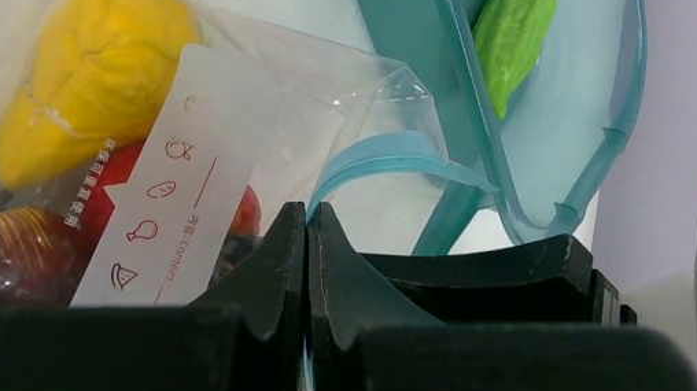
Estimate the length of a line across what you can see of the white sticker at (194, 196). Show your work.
Real size ~ 3.4 cm
Endpoints: (133, 171), (233, 213)
Size in pixels = sqrt((233 - 133)**2 + (213 - 171)**2) = 108 px
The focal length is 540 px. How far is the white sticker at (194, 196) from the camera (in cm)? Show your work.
Depth = focal length * real size / size in pixels = 540 * 3.4 / 108 = 17.0 cm
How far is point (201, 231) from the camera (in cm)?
16.7
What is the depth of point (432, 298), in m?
0.168
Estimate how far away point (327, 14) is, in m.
0.312
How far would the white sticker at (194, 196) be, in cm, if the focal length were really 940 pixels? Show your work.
Depth = focal length * real size / size in pixels = 940 * 3.4 / 108 = 29.6 cm
